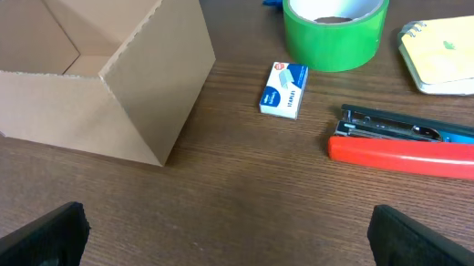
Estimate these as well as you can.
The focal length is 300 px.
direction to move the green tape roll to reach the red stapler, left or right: right
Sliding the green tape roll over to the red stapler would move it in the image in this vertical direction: down.
